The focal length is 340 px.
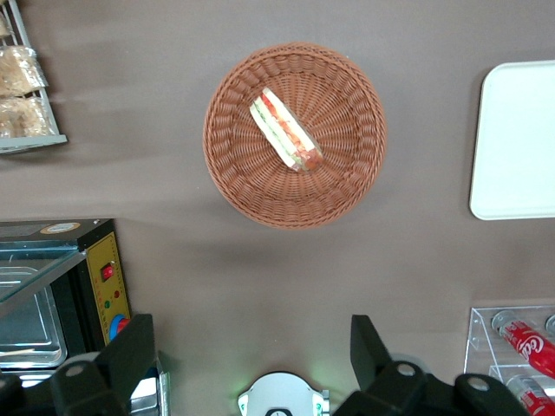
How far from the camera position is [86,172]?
24.38 inches

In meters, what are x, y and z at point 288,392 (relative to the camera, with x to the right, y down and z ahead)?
(0.017, 0.363, 0.676)

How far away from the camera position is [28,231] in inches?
22.79

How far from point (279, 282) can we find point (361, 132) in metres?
0.32

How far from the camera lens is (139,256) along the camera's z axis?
66.4cm

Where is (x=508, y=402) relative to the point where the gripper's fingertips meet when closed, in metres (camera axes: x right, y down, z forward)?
(0.073, -0.002, -0.074)

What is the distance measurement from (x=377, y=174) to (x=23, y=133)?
0.59 m

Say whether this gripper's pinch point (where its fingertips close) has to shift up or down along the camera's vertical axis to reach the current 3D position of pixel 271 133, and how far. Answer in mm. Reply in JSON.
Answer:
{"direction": "up", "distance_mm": 171}

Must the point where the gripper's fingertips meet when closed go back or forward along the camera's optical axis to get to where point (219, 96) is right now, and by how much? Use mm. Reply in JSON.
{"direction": "forward", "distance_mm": 358}

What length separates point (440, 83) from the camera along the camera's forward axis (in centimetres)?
56.1

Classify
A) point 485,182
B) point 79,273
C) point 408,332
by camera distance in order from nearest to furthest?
point 79,273 < point 485,182 < point 408,332

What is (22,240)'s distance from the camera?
53.4 centimetres

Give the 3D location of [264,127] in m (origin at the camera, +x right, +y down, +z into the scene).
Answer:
(-0.024, -0.130, 0.517)

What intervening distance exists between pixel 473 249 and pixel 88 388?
0.69 m

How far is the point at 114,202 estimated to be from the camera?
63.4 centimetres

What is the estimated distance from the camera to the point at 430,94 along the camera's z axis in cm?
56.7

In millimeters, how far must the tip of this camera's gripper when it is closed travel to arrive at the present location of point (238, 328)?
578

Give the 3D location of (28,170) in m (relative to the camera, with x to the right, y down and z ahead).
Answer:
(-0.468, -0.079, 0.621)

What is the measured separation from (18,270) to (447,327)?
779 mm

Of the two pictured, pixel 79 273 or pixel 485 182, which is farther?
pixel 485 182

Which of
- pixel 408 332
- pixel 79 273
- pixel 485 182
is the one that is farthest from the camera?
pixel 408 332

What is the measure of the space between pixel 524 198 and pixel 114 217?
0.76 meters

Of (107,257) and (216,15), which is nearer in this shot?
(216,15)

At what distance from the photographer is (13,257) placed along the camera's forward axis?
53.3 centimetres

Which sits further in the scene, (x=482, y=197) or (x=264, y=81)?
(x=482, y=197)

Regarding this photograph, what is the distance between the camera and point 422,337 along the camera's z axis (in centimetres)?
69.7

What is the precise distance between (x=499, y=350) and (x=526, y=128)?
1.474ft
